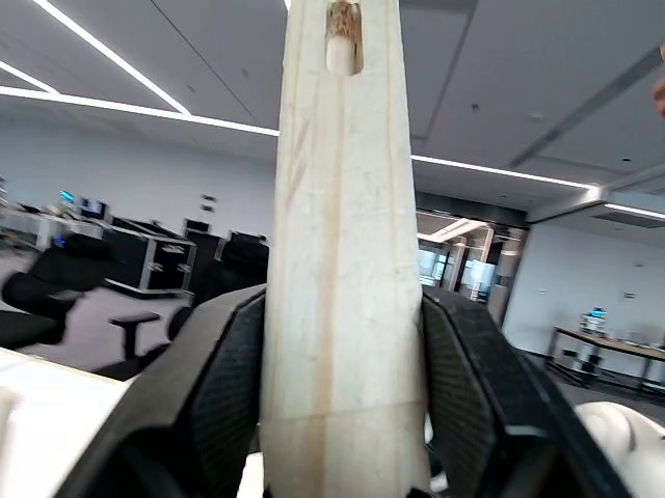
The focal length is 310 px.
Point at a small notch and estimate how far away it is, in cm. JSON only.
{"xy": [343, 47], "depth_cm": 10.2}
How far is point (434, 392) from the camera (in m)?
0.070
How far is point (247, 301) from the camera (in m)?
0.074
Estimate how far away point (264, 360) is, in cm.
7.5
